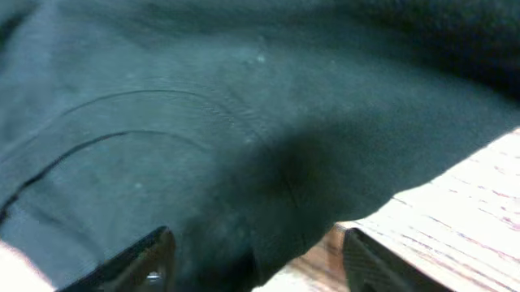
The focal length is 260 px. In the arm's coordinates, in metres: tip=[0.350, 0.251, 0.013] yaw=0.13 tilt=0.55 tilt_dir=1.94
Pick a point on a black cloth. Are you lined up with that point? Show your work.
Black cloth: pixel (231, 121)
Where the gripper would land: (265, 227)
Gap right in the image ≈ -0.017 m
Gap up in the image ≈ 0.050 m
Image right, in the arm's axes = (cos(yaw), sin(yaw)) = (cos(0.13), sin(0.13)) = (0.992, 0.130)
Image up, in the arm's axes = (-sin(yaw), cos(yaw)) = (-0.130, 0.992)
Move = gap right × image right + gap up × image up = -0.017 × (0.992, 0.130) + 0.050 × (-0.130, 0.992) = (-0.023, 0.047) m
Target = tip + move = (0.350, 0.251) + (-0.023, 0.047) = (0.327, 0.298) m
Distance to move = √((-0.023)² + 0.047²) = 0.052 m
Lined up (within 0.02 m)? 0.052 ≥ 0.02, so no
